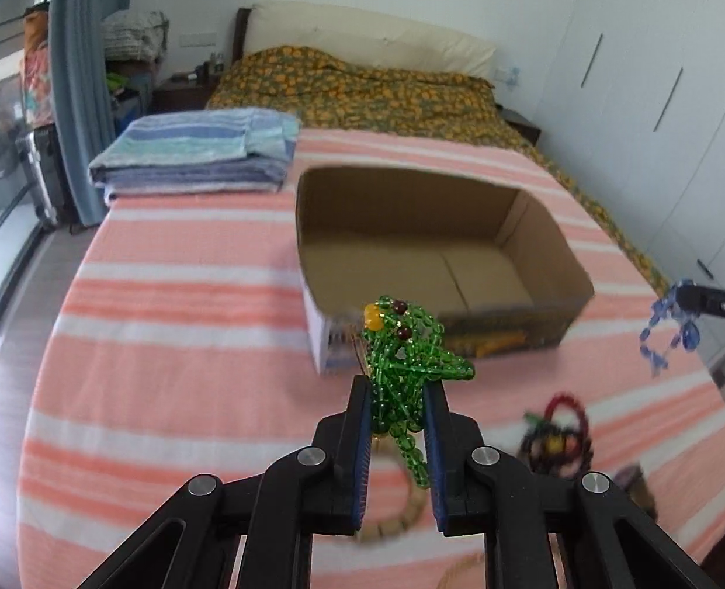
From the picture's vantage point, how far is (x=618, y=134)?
5.806 ft

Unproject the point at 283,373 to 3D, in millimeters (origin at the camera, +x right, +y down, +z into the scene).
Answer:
(-70, 68, 305)

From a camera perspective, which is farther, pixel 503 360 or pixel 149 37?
pixel 149 37

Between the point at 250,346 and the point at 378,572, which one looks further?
the point at 250,346

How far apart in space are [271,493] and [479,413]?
0.924 ft

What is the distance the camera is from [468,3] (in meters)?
1.816

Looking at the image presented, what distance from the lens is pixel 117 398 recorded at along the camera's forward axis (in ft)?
0.825

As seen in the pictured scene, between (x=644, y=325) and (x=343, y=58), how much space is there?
2160 millimetres

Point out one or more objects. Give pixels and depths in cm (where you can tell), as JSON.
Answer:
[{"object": "dark bead bracelet", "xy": [559, 434]}, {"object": "open cardboard box", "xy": [427, 259], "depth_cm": 43.8}, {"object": "blue beads", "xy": [664, 332], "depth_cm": 42.9}, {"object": "bunched green bead necklace", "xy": [407, 361]}, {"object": "pink-and-white striped cloth", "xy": [165, 329], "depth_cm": 31.0}]

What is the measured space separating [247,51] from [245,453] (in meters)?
2.329

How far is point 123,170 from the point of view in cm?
42.1

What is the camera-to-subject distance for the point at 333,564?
200 millimetres

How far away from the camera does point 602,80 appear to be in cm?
179.0

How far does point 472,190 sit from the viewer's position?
1.362 ft

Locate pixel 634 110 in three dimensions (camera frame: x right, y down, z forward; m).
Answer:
(1.710, -1.195, 1.591)

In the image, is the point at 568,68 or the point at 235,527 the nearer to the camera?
the point at 235,527

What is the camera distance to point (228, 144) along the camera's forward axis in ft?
1.586

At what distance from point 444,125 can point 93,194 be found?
5.994ft
